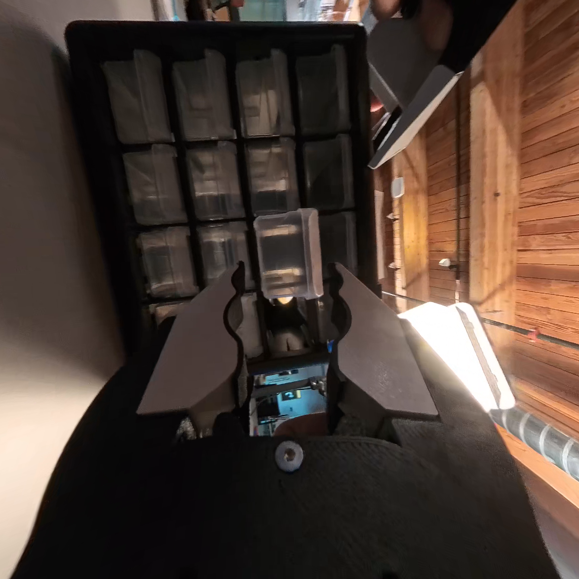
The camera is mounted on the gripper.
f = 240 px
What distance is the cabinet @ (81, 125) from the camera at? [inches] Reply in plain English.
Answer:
From the viewpoint of this photo, the cabinet @ (81, 125) is 6.6 inches away.
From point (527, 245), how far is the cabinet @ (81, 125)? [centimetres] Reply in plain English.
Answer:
distance from point (527, 245) to the cabinet @ (81, 125) is roughly 314.7 centimetres
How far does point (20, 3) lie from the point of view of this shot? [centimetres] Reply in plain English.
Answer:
Looking through the camera, point (20, 3) is about 13.4 centimetres away.
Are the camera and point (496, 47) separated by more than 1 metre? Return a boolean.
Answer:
True
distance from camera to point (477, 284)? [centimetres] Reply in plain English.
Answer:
The distance between the lens and point (477, 284) is 240.1 centimetres.
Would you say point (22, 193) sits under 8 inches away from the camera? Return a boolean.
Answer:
True
